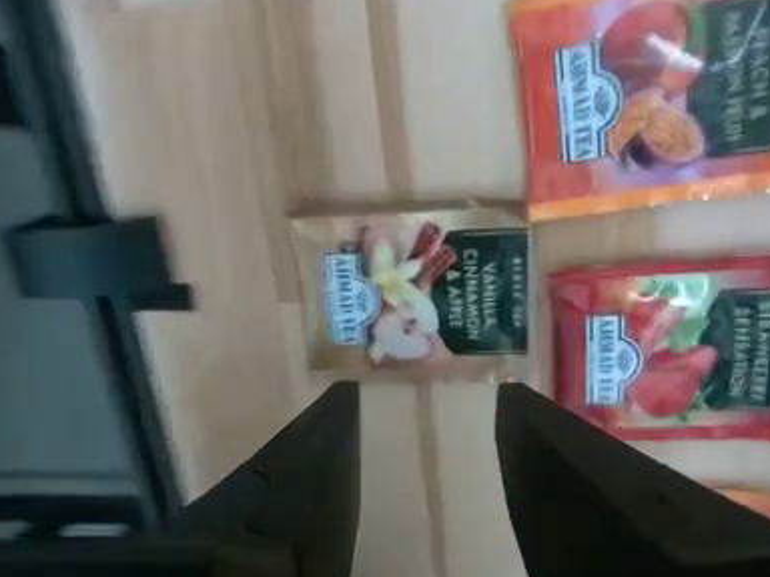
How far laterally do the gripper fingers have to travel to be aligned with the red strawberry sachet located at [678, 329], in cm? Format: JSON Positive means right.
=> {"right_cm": 8.7}
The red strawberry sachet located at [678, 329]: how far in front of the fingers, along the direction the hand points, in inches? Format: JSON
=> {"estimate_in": 3.6}
